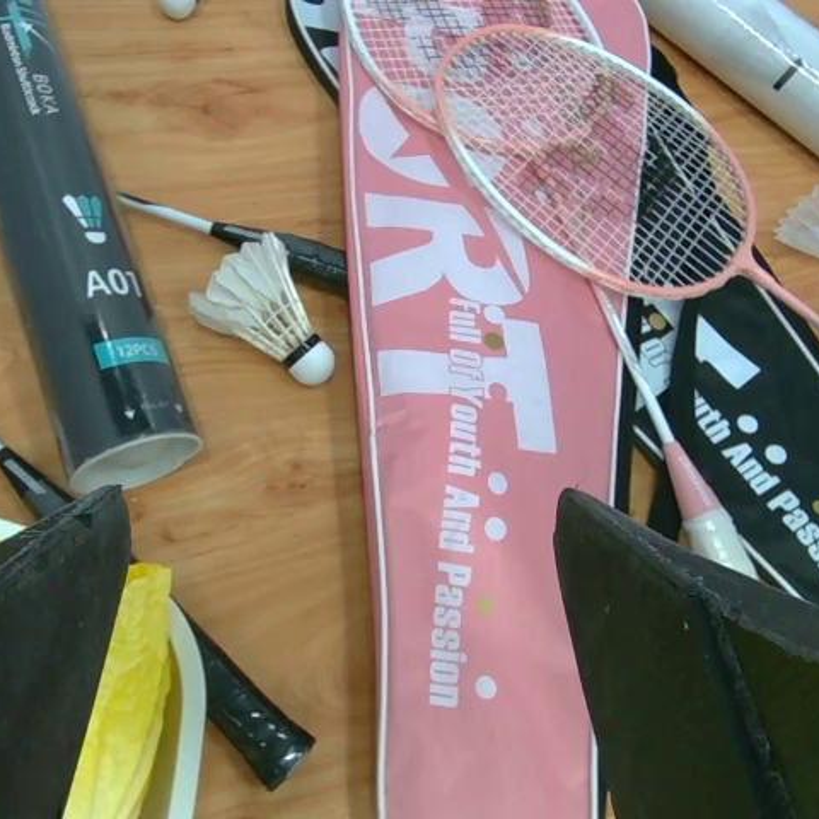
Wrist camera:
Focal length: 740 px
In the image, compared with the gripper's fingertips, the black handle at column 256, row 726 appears lower.
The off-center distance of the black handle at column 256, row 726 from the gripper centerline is 0.039 meters to the left.
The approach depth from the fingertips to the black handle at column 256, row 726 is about 0.018 meters.
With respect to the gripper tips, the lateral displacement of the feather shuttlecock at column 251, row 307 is 0.051 meters to the left.
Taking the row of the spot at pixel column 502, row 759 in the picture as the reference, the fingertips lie above it.
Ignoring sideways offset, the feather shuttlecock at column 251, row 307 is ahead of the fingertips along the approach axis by 0.215 meters.
